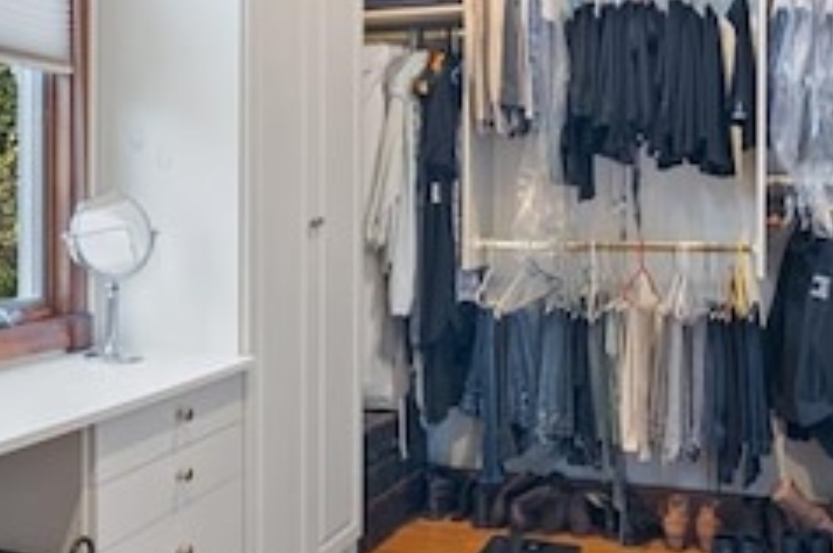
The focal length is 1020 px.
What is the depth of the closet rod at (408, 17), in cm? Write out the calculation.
Edges: (364, 23), (464, 17)
True size ≈ 37.3 cm
Size in pixels = √((464 − 364)² + (23 − 17)²) = 100 px
Distance from the camera = focal length × true size ÷ size in pixels = 1020 × 37.3 ÷ 100 = 380.5 cm
